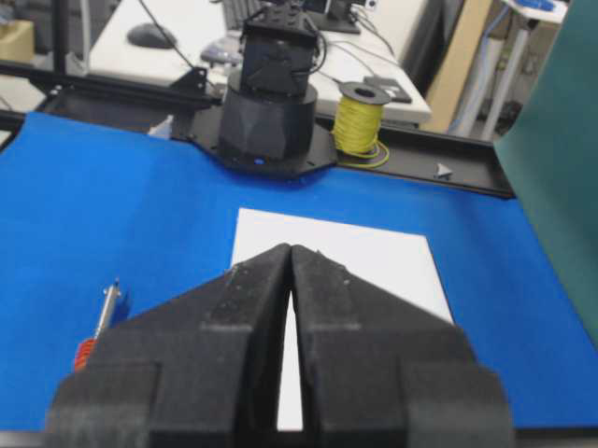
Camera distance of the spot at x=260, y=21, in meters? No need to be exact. About 0.64 m
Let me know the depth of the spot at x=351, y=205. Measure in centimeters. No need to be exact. About 77 cm
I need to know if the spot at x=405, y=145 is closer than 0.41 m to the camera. No
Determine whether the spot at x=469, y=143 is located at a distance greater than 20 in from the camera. Yes
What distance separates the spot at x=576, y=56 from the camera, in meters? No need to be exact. About 0.69 m
